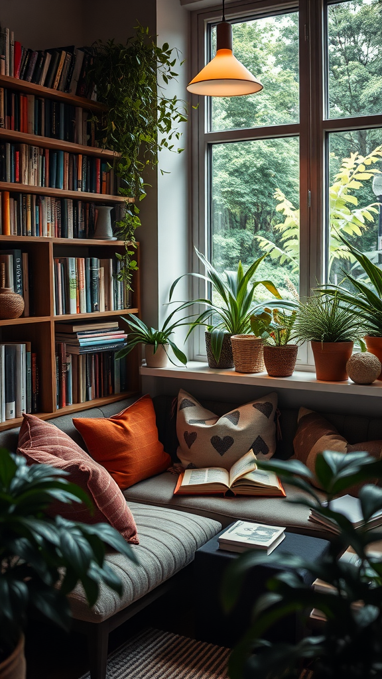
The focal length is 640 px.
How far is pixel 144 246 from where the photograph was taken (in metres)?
3.43

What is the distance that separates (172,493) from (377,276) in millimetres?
1310

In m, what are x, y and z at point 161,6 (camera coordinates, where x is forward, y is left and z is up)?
(3.28, 0.15, 1.70)

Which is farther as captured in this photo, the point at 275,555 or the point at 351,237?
the point at 351,237

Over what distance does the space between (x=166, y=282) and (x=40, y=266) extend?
800mm

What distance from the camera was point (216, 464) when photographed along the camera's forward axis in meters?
2.96

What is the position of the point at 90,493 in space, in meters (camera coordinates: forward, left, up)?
(2.20, 0.34, -0.53)

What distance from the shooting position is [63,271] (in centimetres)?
300

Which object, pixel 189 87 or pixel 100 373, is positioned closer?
pixel 189 87

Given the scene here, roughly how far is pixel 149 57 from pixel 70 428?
181cm

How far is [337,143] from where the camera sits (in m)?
3.15

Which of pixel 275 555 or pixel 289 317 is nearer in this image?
pixel 275 555

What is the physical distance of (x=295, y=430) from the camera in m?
3.05

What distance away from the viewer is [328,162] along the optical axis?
10.4ft

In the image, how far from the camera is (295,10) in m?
3.22

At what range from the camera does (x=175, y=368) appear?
11.0ft

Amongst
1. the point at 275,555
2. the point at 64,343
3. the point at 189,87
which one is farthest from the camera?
the point at 64,343

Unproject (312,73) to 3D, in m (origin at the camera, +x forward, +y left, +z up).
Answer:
(3.15, -0.60, 1.30)

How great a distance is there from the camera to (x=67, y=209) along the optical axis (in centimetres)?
304

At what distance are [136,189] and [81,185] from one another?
307 millimetres

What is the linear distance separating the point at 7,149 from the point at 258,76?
140cm

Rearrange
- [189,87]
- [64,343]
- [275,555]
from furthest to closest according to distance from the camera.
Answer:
1. [64,343]
2. [189,87]
3. [275,555]

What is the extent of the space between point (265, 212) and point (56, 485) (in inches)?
98.6
